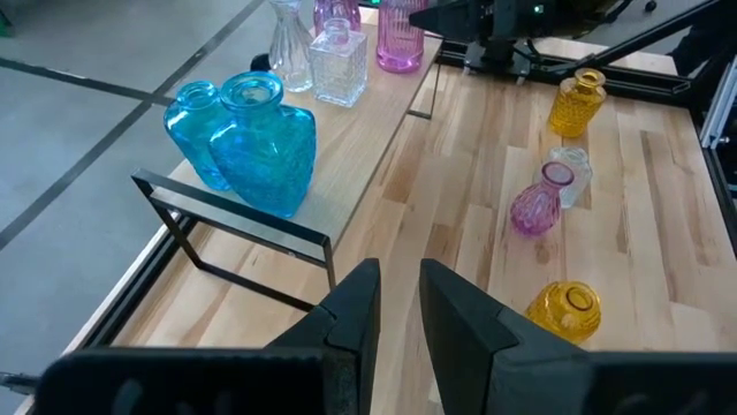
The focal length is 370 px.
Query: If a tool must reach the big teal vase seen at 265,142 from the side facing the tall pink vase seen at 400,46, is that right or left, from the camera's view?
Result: right
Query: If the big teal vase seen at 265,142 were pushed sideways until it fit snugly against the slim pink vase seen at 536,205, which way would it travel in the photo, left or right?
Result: right
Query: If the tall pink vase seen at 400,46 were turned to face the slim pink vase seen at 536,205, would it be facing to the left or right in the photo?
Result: right
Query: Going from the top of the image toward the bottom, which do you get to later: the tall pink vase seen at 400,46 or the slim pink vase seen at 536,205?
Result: the slim pink vase
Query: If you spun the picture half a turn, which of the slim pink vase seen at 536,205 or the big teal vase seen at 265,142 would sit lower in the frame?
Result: the big teal vase
